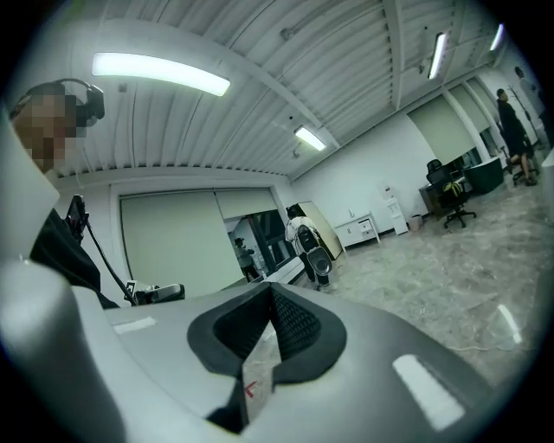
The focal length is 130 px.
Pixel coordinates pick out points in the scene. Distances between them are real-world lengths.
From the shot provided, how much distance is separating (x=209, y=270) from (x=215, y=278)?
178mm

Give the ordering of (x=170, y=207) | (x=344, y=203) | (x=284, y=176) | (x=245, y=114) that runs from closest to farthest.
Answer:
(x=245, y=114), (x=170, y=207), (x=344, y=203), (x=284, y=176)

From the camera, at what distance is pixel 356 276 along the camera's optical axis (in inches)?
78.12

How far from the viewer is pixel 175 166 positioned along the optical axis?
1.976 m

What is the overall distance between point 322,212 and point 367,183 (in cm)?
163.5

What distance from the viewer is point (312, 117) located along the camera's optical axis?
188.0 centimetres

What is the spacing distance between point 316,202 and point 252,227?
234.9 centimetres

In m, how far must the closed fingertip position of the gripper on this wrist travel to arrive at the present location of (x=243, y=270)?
2.886

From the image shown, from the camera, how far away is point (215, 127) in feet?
5.435

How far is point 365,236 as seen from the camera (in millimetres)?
3028

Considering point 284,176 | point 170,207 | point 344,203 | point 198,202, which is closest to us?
point 170,207

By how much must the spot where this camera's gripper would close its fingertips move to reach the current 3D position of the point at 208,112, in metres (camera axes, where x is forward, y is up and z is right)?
(1.271, 1.480, -0.869)

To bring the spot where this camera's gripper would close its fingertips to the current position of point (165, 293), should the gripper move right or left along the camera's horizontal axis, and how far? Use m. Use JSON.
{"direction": "left", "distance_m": 0.252}

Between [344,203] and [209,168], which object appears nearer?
[209,168]

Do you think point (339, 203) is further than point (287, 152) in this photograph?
Yes

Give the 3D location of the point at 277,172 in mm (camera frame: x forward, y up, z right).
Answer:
(4038, 1470, 124)

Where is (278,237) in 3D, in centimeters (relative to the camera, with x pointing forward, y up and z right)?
(367.1, -52.3, 13.4)

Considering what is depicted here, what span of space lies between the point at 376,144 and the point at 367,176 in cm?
95.5

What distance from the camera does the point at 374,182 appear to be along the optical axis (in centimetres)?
304.9

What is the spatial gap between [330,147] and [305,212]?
2.103 m

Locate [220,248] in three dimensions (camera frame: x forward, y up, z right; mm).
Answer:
(2394, -572, -1019)

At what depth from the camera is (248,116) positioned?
169.4 cm

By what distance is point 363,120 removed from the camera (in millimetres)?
2635

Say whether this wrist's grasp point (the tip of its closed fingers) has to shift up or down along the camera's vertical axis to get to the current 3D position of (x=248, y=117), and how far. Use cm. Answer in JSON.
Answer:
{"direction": "up", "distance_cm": 162.4}

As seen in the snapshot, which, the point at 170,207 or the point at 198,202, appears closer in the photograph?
the point at 170,207

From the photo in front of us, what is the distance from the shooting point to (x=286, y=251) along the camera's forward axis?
12.698ft

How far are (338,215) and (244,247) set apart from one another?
9.687 feet
